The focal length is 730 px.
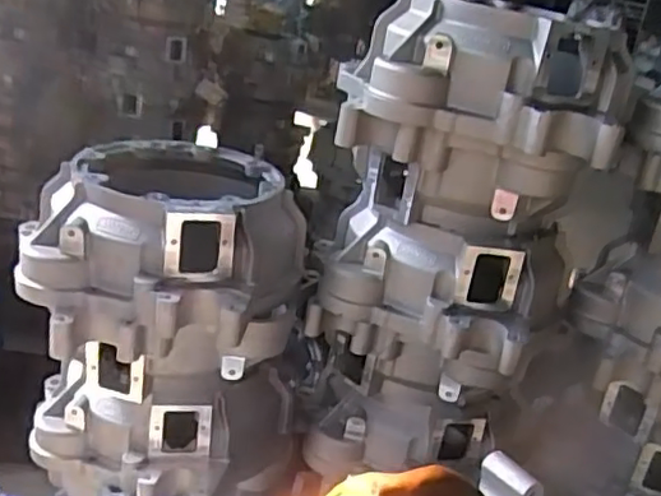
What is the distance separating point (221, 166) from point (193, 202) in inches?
8.70

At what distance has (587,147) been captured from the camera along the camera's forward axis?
2.491ft

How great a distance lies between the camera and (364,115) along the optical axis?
79.8 centimetres

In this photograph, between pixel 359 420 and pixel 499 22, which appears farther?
pixel 359 420

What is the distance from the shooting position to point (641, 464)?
96.9 centimetres

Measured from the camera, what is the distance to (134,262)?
798 millimetres

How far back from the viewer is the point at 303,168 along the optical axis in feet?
9.24

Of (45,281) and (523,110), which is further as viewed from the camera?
(45,281)

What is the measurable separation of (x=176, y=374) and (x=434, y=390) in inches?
12.63

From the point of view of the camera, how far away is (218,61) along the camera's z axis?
2.41m

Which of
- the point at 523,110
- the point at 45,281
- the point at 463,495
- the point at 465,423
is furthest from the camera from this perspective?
the point at 465,423

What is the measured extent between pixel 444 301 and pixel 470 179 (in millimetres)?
146

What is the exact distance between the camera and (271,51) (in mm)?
2482

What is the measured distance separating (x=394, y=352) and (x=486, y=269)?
16.6cm

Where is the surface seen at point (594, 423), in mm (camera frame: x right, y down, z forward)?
(380, 254, 1026)

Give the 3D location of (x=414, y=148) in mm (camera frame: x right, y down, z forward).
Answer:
(91, -107, 791)

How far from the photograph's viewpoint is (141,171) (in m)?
1.05

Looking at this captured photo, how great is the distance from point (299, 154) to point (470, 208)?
2031mm

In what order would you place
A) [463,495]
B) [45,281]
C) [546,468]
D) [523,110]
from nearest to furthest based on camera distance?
[463,495], [523,110], [45,281], [546,468]

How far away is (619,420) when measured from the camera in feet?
3.29

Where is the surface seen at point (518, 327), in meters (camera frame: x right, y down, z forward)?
(0.220, 0.092, 0.840)

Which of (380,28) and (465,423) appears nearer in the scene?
(380,28)

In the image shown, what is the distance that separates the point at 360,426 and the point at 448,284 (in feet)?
0.85
